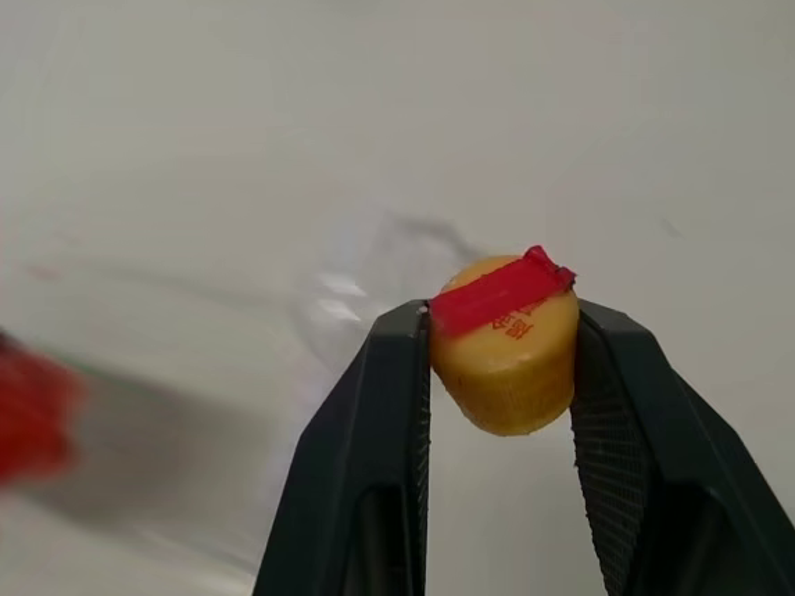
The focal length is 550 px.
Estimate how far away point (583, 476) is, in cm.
8.3
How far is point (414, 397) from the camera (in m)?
0.067
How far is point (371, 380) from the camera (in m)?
0.070
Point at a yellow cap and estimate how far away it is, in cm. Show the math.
Pixel: (507, 370)
Edges: (444, 385), (574, 356)
Apparent span = sqrt((574 - 444)^2 + (385 - 356)^2) = 133 px
Physical span ≈ 2.1 cm
Distance = focal length * physical span / apparent span = 550 * 2.1 / 133 = 8.7 cm
